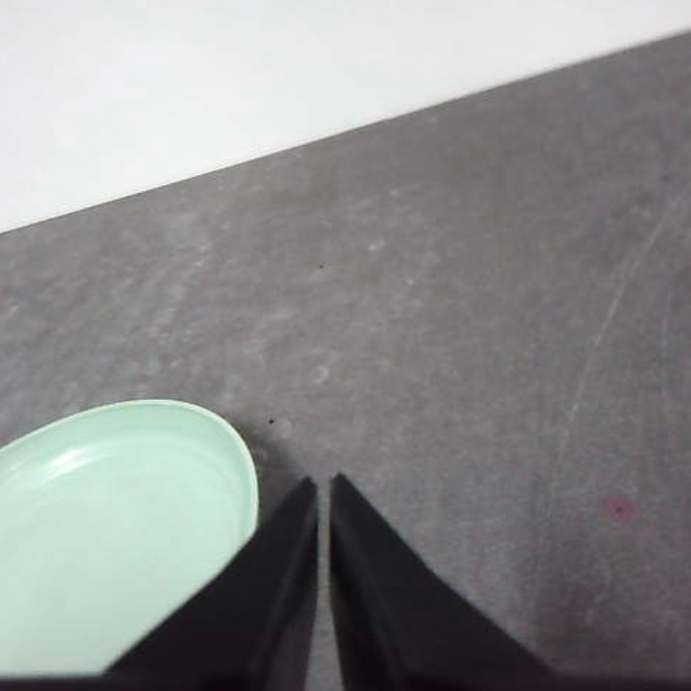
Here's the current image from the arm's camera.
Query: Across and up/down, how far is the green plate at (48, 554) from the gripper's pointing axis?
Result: You'd move 12.9 centimeters to the left and 13.4 centimeters down.
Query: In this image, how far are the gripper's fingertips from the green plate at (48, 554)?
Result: 23.9 centimeters, roughly.
